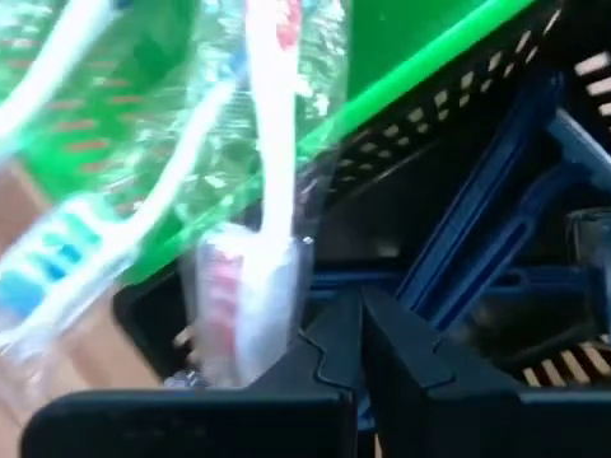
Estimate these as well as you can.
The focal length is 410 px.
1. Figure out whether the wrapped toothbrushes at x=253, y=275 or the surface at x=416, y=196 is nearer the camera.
the wrapped toothbrushes at x=253, y=275
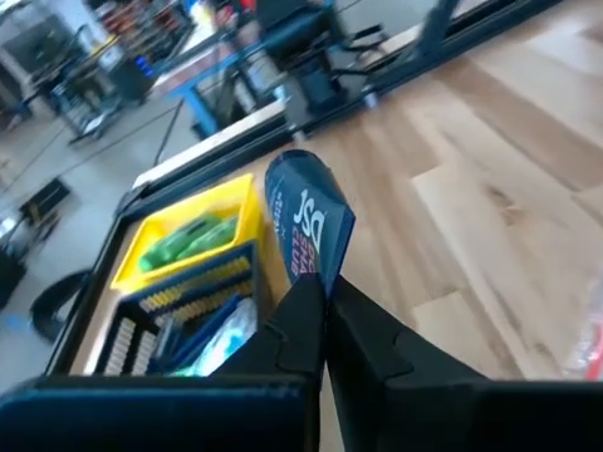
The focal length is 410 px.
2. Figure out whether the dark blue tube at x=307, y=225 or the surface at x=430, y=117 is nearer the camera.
the dark blue tube at x=307, y=225
